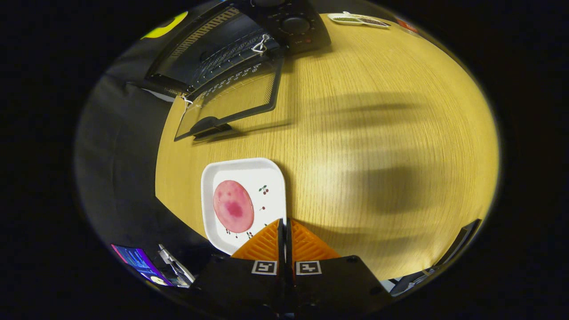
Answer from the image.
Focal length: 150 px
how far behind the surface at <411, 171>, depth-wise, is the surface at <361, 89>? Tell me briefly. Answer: Something like 25 millimetres.
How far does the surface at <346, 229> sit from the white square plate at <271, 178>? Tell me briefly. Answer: About 106 millimetres, straight-line.
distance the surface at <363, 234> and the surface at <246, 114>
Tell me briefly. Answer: Somewhere around 187 millimetres.
